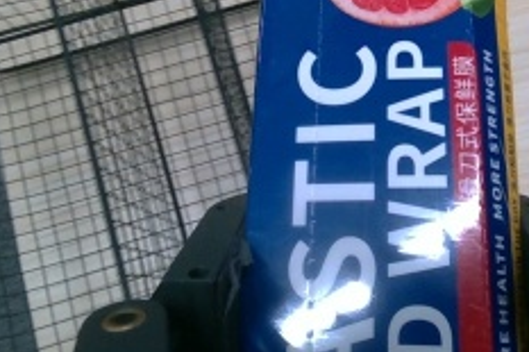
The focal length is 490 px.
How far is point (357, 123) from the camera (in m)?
0.090
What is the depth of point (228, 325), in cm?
7.7
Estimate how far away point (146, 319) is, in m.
0.069
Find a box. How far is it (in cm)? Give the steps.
Position in the image: (382, 334)
Edge pixels: (250, 197), (516, 197)
Apparent size = 516 - 250 = 266 px
Real size ~ 4.7 cm
Distance from the camera = focal length * real size / apparent size = 490 * 4.7 / 266 = 8.7 cm
